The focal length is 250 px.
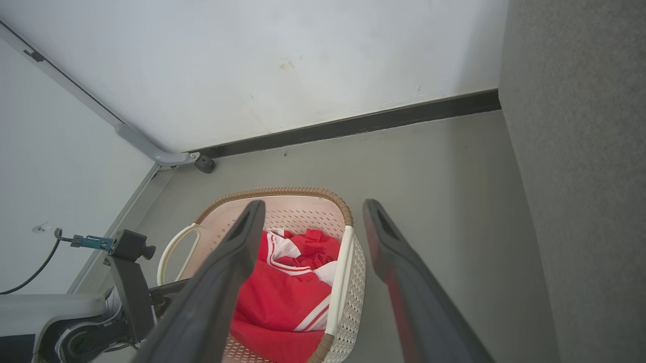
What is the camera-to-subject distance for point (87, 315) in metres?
0.233

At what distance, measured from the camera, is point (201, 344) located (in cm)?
5.6

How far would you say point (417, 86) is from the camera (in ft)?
1.542

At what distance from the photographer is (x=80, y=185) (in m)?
0.667

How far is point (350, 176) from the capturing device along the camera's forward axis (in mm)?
533

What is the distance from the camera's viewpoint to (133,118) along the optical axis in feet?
2.481

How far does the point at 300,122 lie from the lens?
62.0 cm

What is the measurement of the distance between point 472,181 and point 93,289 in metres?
1.019

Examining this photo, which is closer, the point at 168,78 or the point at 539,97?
the point at 539,97

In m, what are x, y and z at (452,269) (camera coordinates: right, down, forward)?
(0.187, 0.099, 0.357)

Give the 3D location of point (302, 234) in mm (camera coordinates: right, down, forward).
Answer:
(-43, 62, 462)

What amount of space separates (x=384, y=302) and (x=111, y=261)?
35.7 centimetres

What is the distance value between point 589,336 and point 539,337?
18.2cm

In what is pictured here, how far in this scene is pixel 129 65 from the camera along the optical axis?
0.578 m

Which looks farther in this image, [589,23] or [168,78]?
[168,78]

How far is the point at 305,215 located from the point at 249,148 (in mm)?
432

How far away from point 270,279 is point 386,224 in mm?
311

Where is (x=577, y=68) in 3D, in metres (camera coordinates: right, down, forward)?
(0.166, -0.088, 0.151)

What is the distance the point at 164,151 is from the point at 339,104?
27.52 inches

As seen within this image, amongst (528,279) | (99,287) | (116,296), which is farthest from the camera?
(99,287)

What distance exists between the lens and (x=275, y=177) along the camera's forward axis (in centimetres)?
64.5

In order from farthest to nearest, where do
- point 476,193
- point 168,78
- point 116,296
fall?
point 168,78 → point 476,193 → point 116,296
